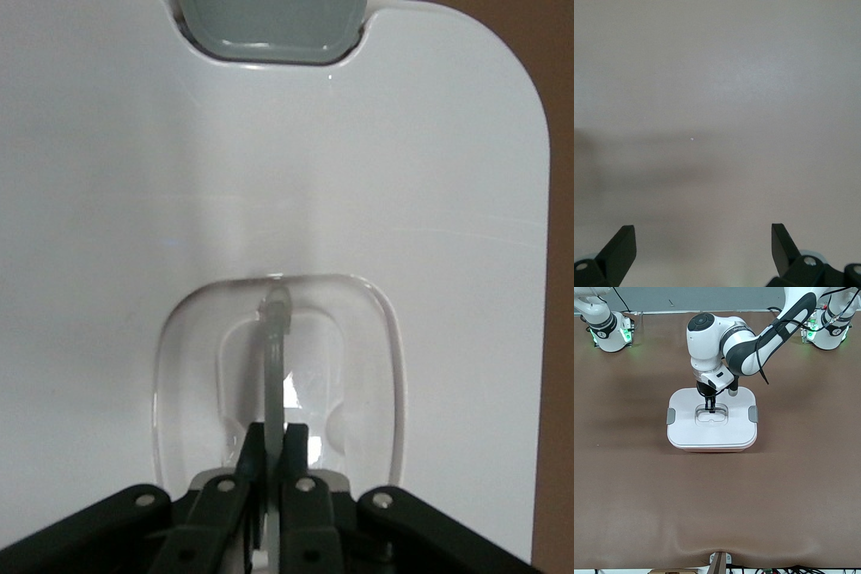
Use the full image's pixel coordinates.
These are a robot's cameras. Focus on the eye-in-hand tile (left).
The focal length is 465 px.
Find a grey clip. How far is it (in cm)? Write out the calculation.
Location: (268, 28)
Edge pixels: (184, 33), (360, 33)
Size in pixels = 360 - 184 = 176 px
Actual size ~ 6.4 cm
Distance from the camera = focal length * actual size / size in pixels = 465 * 6.4 / 176 = 16.9 cm
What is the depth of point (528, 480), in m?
0.217
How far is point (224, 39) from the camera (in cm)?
16.3
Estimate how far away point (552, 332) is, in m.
0.383
